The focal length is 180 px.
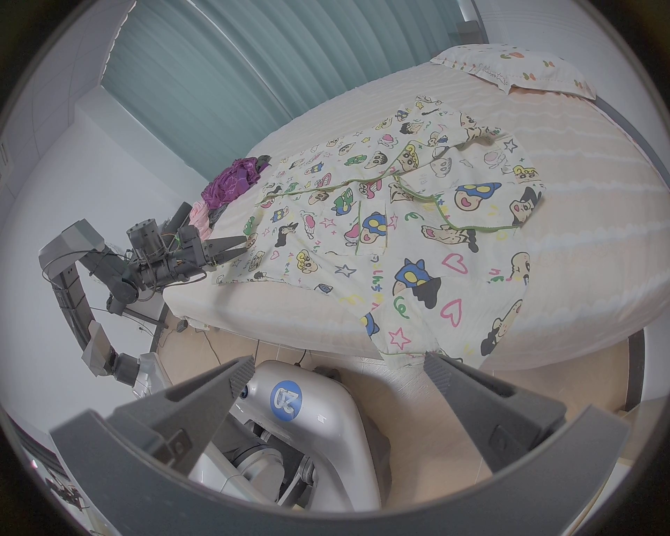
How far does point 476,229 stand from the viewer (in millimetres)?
153

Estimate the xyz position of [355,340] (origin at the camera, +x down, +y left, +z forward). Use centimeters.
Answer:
(9.1, -2.6, 21.8)

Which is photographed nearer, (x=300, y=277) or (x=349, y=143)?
(x=300, y=277)

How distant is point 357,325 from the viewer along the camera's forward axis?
7.92 inches

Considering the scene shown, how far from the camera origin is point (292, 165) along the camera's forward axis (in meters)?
0.519

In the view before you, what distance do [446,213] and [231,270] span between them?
0.421m

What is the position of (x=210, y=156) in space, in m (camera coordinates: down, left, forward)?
(-1.434, 1.584, 1.785)

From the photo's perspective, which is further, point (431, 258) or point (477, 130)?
point (477, 130)

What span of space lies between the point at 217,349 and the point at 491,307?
1.257m

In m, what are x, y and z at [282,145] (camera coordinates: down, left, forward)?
(-0.619, 0.260, 0.780)

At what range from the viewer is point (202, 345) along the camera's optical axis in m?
1.017

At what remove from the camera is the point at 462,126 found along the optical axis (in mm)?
218

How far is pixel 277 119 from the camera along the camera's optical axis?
4.524ft

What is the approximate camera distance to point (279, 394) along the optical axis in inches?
14.20

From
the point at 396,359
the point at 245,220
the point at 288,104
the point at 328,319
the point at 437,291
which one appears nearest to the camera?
the point at 437,291

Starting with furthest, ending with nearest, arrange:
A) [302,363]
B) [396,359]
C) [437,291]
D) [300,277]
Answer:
1. [302,363]
2. [300,277]
3. [396,359]
4. [437,291]

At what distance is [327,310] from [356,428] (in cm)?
27.8

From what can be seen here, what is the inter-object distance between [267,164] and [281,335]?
0.718 metres

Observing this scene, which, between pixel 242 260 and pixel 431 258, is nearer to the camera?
pixel 431 258

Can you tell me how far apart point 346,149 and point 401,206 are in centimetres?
27.9

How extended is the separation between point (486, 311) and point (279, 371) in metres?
0.456

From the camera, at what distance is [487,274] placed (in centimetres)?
13.3

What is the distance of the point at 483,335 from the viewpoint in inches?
4.84
